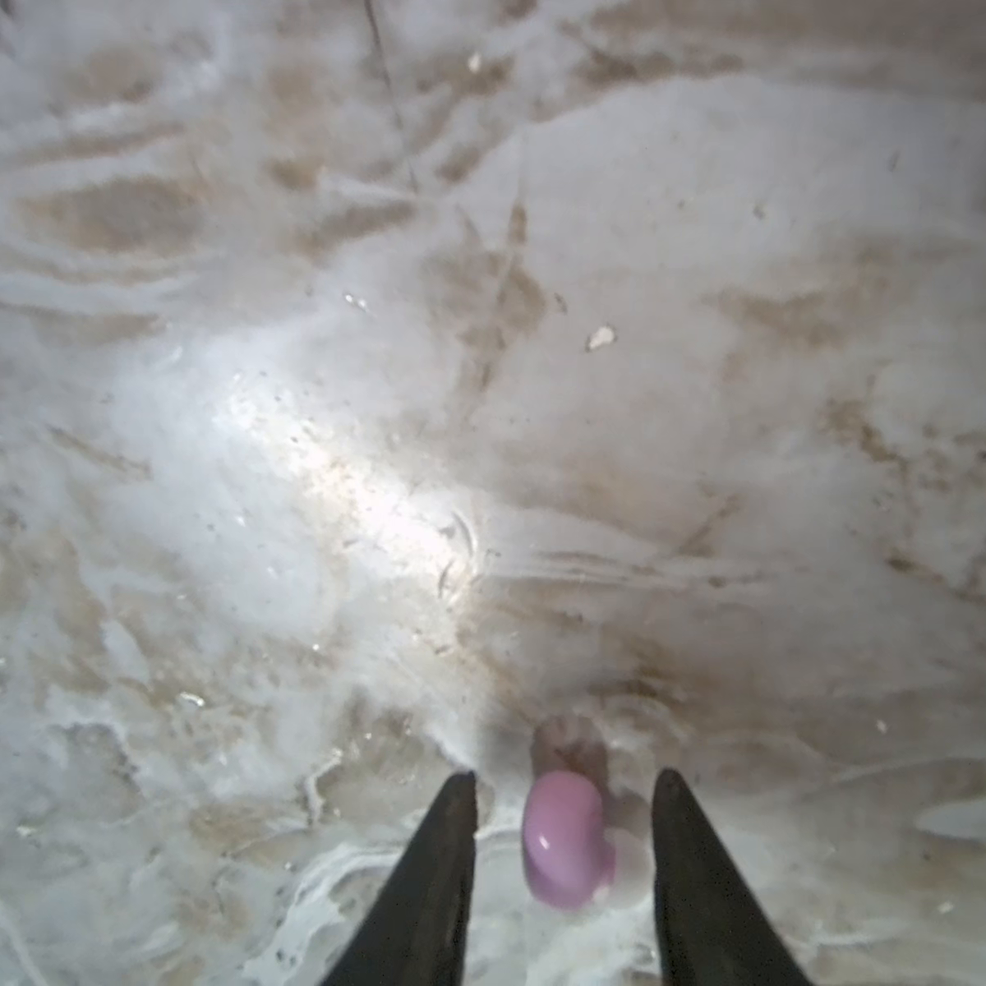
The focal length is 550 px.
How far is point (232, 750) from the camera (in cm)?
10.8
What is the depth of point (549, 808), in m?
0.095
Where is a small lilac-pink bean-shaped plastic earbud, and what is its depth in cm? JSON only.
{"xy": [573, 819], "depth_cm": 9.4}
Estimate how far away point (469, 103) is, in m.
0.073
